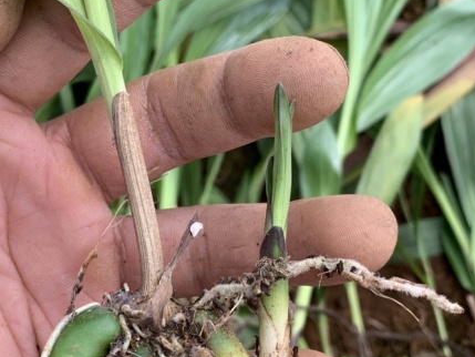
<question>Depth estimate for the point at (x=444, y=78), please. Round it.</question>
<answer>35 centimeters</answer>
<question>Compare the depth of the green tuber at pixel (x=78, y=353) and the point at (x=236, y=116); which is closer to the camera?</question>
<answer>The green tuber at pixel (x=78, y=353)</answer>
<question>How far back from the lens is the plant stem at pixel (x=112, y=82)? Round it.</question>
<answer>25 centimeters</answer>
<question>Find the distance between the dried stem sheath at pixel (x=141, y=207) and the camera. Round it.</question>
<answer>24 centimeters</answer>
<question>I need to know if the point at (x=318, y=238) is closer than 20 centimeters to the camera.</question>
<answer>No</answer>
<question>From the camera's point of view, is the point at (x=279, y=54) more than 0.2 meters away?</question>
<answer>Yes</answer>
